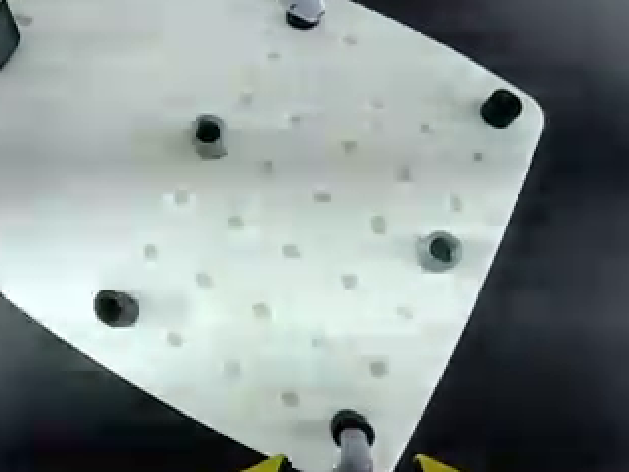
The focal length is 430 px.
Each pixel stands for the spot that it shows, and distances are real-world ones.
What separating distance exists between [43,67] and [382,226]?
0.15m

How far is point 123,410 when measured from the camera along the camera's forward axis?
0.12 meters

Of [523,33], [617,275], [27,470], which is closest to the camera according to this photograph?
[27,470]

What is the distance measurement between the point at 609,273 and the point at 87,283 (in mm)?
195

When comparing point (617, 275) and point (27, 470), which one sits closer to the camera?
point (27, 470)

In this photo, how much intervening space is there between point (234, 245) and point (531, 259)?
10.4 cm

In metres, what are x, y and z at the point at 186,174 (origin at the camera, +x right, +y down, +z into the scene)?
(-0.042, -0.021, 0.135)

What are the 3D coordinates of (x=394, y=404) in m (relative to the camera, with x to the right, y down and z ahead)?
(0.024, 0.052, 0.123)

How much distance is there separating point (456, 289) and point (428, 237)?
21 mm

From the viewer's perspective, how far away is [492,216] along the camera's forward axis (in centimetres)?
13.8

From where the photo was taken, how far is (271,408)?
0.12m

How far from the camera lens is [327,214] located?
0.441 feet

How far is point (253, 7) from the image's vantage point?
15.1cm

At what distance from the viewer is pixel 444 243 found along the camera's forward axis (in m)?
0.13

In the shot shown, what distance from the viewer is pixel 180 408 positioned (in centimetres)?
12.1

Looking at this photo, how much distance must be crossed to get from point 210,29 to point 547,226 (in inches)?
5.83

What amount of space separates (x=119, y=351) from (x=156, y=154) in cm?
6.5

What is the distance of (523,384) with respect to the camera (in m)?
0.13

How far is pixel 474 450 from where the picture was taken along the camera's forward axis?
12.6 centimetres

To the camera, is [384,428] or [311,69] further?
[311,69]

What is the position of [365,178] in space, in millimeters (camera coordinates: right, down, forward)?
(16, -19, 138)

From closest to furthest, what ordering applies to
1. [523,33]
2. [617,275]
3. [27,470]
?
[27,470]
[617,275]
[523,33]

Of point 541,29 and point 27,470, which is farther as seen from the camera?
point 541,29
